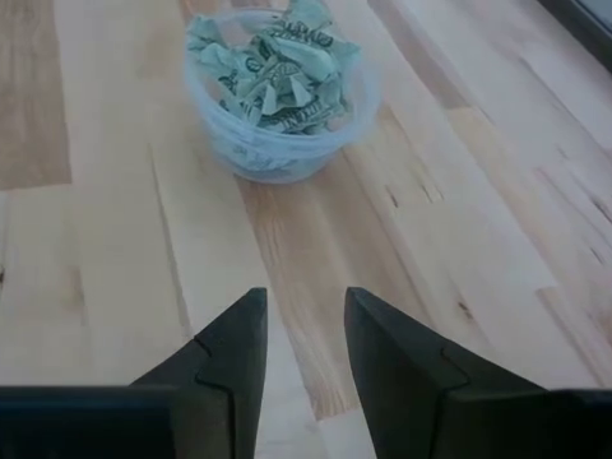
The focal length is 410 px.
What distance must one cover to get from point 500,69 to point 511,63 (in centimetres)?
2.1

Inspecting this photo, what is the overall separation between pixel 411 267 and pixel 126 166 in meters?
0.170

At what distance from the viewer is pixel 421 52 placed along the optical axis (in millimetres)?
364

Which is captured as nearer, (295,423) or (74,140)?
(295,423)

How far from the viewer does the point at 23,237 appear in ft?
0.611

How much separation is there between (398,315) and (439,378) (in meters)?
0.026

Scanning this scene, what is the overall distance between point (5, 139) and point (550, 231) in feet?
1.107

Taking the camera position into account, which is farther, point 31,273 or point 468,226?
point 468,226

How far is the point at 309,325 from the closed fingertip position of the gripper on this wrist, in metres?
0.099

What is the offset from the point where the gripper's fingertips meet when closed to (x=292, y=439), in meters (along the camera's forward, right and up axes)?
(0.066, -0.006, -0.070)

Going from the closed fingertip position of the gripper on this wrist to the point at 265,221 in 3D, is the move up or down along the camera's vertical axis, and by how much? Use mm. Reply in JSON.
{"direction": "up", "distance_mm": 24}

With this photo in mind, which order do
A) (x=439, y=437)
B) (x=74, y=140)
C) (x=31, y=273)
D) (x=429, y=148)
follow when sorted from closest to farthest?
(x=439, y=437)
(x=31, y=273)
(x=74, y=140)
(x=429, y=148)

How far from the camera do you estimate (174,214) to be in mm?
216

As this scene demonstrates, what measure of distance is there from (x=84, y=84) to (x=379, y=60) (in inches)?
8.80

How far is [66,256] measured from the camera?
0.188m

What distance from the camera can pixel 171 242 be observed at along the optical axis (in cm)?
20.7

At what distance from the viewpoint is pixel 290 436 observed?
6.93 inches

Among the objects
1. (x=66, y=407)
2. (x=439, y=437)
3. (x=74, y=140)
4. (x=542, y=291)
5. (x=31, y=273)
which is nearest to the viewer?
(x=66, y=407)

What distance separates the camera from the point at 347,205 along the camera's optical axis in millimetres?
252

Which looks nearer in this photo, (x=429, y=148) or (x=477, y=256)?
(x=477, y=256)

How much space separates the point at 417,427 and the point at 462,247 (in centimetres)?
20.7

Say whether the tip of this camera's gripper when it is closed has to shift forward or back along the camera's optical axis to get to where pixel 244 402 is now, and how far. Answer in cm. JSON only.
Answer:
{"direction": "back", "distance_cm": 4.2}

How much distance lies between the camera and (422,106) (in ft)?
1.063

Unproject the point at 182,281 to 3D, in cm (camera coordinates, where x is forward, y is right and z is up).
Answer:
(19.8, -6.0, -2.5)

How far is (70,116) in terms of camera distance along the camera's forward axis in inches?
9.05

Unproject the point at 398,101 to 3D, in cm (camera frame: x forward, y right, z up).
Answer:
(32.0, 6.9, 9.6)

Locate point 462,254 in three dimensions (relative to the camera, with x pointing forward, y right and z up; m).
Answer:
(0.257, 0.093, -0.015)
